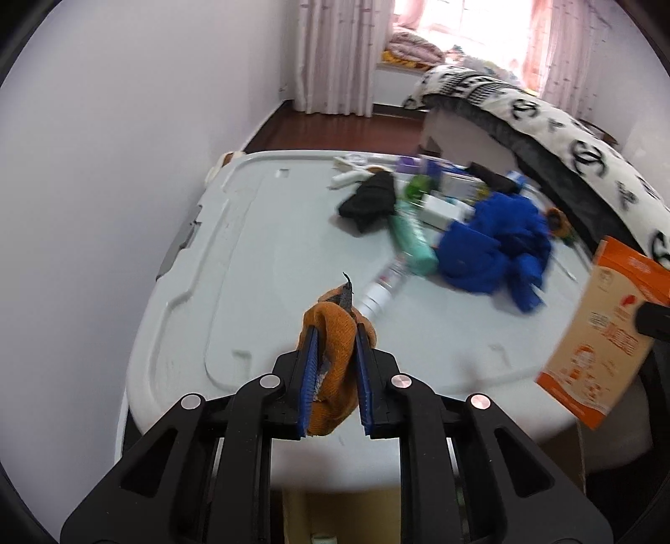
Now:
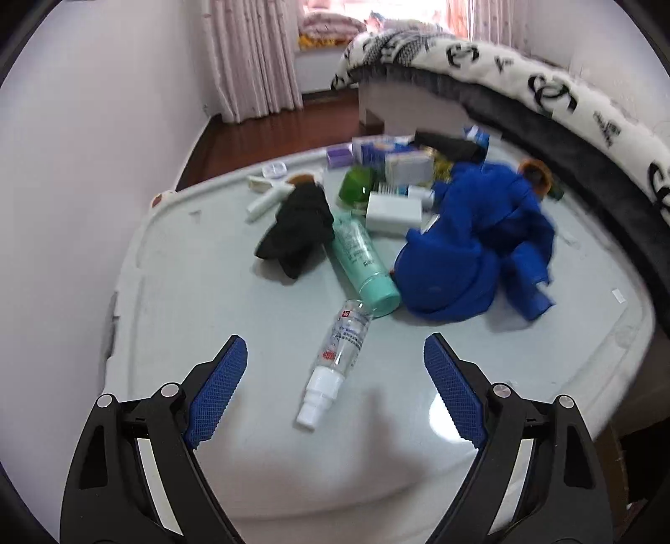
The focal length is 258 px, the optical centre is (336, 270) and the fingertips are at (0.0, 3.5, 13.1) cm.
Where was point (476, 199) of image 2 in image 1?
[502, 213]
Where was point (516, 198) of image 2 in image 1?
[531, 223]
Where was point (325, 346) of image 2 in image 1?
[380, 275]
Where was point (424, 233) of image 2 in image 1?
[463, 225]
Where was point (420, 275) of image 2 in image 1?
[454, 250]
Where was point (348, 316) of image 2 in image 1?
[400, 260]
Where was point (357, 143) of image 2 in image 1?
[424, 158]
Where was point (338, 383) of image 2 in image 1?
[386, 299]
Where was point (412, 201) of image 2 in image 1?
[456, 208]
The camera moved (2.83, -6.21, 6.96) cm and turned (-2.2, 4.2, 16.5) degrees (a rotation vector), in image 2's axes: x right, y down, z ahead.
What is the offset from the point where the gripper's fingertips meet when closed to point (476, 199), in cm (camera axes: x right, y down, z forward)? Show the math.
Match in image 1: (502, 213)
Lens distortion: too large to triangulate
Depth ≈ 16.4 cm
Right of the camera ≈ 10.2 cm
Down from the camera ≈ -5.3 cm
Offset = (right, down, depth) − fingertips = (10.2, -5.3, 16.4) − (0.0, 3.5, 13.1) = (10.2, -8.8, 3.3) cm
Would the fingertips close on that exact spot? no
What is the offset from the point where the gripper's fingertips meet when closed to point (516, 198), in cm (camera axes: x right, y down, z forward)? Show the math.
Match in image 1: (531, 223)
Lens distortion: too large to triangulate
Depth ≈ 17.5 cm
Right of the camera ≈ 15.4 cm
Down from the camera ≈ -6.2 cm
Offset = (right, down, depth) − fingertips = (15.4, -6.2, 17.5) − (0.0, 3.5, 13.1) = (15.4, -9.7, 4.4) cm
Would the fingertips close on that exact spot? no
